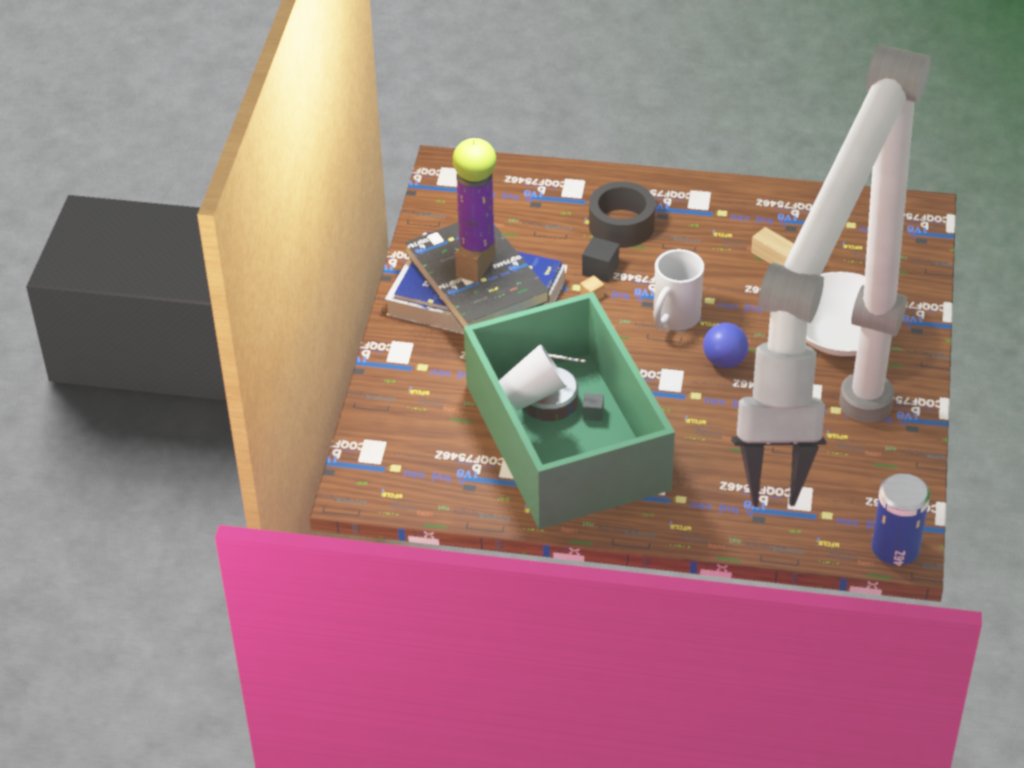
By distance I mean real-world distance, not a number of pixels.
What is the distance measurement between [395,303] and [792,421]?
86.8 centimetres

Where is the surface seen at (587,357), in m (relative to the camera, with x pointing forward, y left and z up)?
(3.287, -0.113, 0.039)

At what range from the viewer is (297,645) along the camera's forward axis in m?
2.739

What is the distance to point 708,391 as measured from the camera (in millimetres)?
3238

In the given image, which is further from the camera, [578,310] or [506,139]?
[506,139]

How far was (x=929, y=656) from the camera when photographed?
255.5 cm

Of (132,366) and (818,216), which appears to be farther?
(132,366)

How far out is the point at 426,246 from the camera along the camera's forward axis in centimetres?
336.9

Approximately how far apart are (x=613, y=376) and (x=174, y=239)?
1.337 m

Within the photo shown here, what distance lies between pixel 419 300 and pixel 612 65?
6.031 ft

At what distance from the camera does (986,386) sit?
14.086 ft

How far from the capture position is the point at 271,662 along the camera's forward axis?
9.100ft

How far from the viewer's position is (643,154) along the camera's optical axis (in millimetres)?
4800

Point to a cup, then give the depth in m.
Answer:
(532, 379), 3.087 m

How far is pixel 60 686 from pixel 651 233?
1.309m

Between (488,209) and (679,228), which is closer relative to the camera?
(488,209)

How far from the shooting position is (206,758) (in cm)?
371.8

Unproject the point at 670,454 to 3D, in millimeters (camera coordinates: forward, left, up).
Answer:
(3048, -219, -97)

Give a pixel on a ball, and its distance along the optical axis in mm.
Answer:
(725, 345), 3223 mm
